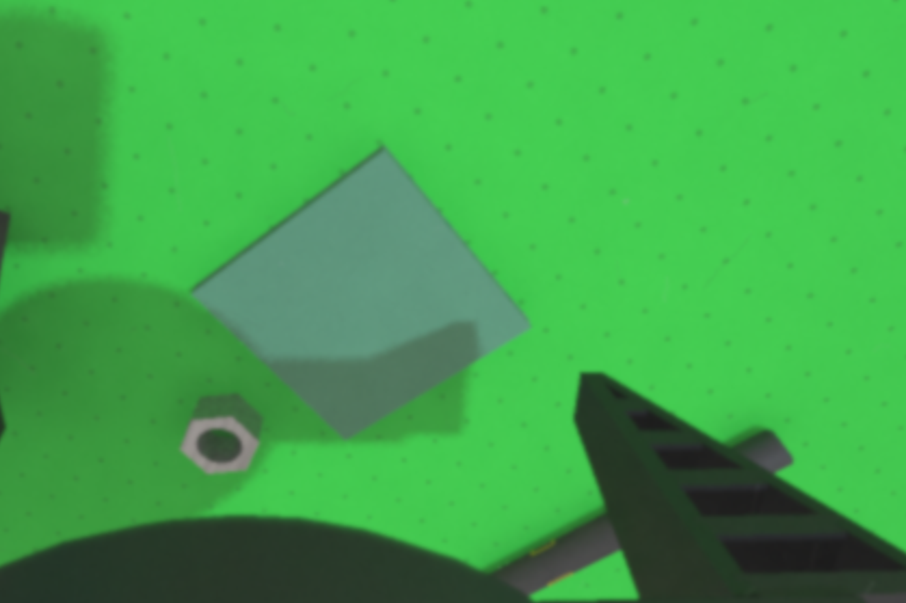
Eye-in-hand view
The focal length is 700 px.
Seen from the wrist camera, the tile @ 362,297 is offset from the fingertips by 0.5 inches to the right.
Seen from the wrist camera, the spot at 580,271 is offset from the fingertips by 2.3 inches to the right.
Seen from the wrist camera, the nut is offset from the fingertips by 0.8 inches to the left.
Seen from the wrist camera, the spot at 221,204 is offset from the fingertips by 0.6 inches to the left.
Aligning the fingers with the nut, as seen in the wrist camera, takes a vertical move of 1.7 inches down.
